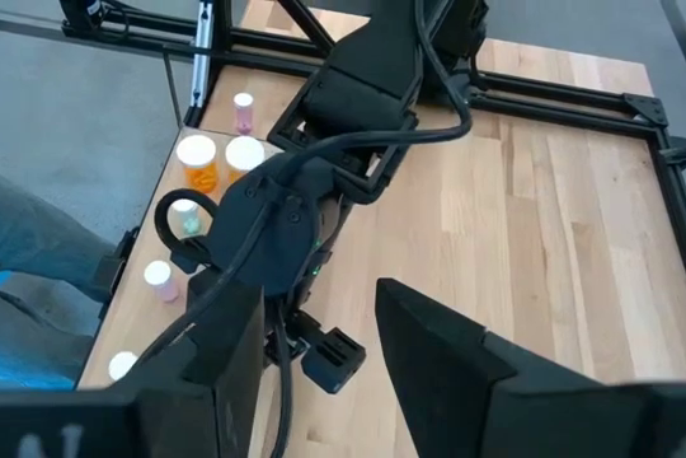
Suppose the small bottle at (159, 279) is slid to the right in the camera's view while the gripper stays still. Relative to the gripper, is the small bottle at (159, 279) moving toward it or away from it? Toward it
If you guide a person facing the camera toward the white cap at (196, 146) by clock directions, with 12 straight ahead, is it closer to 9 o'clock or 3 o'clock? 3 o'clock
